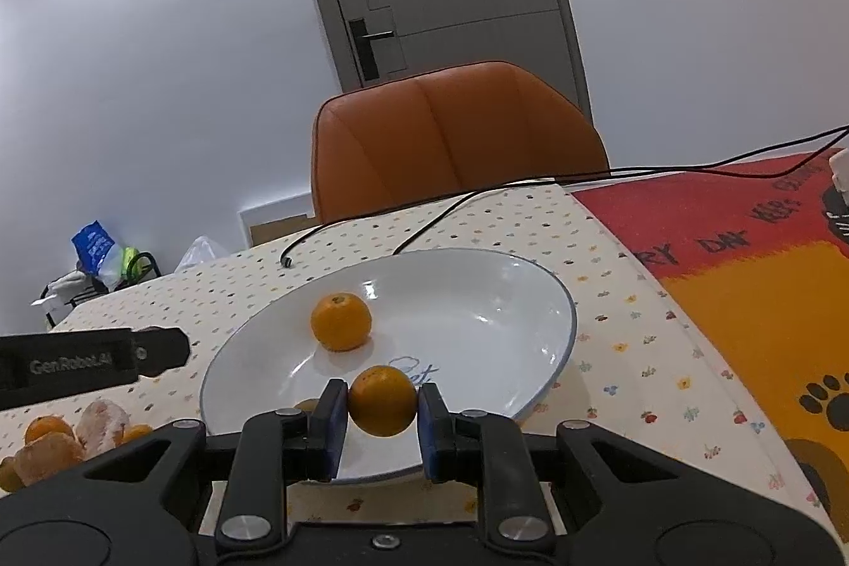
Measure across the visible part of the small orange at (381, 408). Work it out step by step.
Physical size ~ 2.0 cm
Opposite edges: (380, 436), (384, 365)
Size in the image = sqrt((384 - 380)**2 + (436 - 365)**2) = 71 px
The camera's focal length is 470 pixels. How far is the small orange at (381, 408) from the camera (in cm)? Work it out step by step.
Distance from the camera = focal length * physical size / size in the image = 470 * 2.0 / 71 = 13.2 cm
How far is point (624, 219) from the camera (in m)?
0.397
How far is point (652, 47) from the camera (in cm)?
100.8
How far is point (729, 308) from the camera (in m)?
0.243
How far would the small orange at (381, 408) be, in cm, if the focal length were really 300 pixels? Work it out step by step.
Distance from the camera = focal length * physical size / size in the image = 300 * 2.0 / 71 = 8.5 cm
